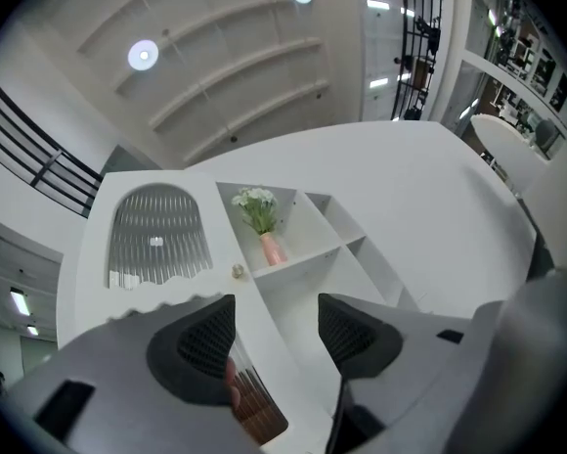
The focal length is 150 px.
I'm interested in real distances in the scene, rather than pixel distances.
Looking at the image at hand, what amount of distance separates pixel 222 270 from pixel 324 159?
129.4cm

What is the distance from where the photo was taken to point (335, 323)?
72 mm

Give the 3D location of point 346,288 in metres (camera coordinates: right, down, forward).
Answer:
(0.239, 0.232, 0.517)

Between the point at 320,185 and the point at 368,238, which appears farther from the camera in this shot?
the point at 320,185

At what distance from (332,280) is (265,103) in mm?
5321

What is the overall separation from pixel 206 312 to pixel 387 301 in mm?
701

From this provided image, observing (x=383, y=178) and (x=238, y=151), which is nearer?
(x=383, y=178)

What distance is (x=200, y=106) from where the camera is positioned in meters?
3.001

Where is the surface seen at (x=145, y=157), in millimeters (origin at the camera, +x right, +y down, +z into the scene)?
(-2957, -1491, 2228)

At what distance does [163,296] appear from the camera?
6.39 inches

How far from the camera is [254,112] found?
383.3 centimetres

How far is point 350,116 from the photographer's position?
4222 millimetres

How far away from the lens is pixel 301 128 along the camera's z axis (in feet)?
15.589

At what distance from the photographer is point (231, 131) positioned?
3.889 m

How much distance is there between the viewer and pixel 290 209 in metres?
0.704

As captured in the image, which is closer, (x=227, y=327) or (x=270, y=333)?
(x=227, y=327)

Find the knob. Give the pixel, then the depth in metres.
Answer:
(239, 269), 0.238 metres

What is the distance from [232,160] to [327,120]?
201.90 inches
